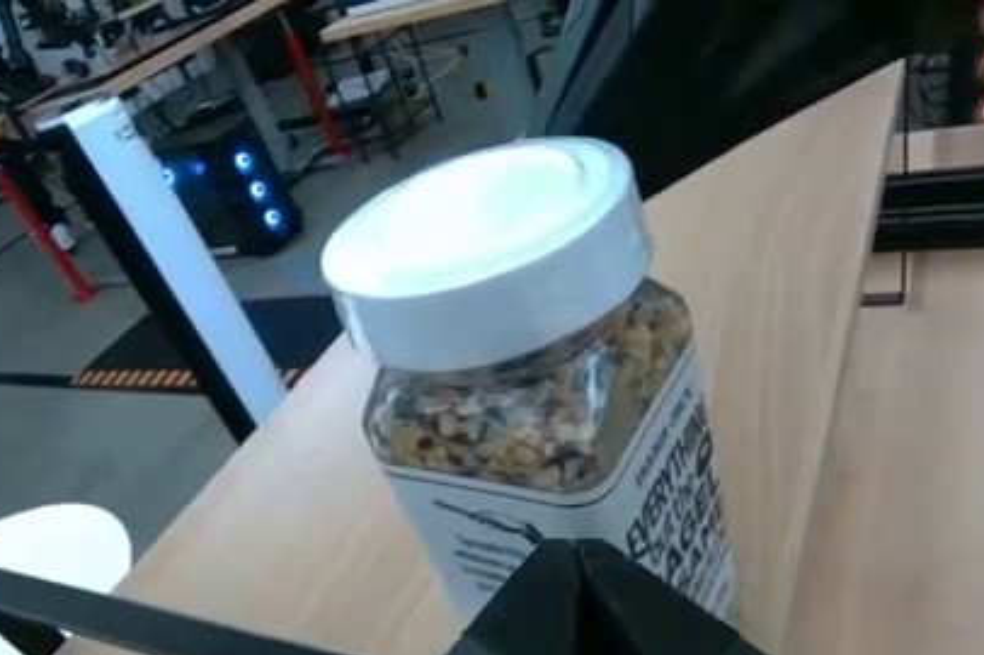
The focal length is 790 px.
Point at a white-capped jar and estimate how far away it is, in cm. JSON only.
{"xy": [536, 425], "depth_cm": 11.2}
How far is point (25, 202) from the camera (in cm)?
349.2
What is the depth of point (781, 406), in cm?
22.0
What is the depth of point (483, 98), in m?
4.03
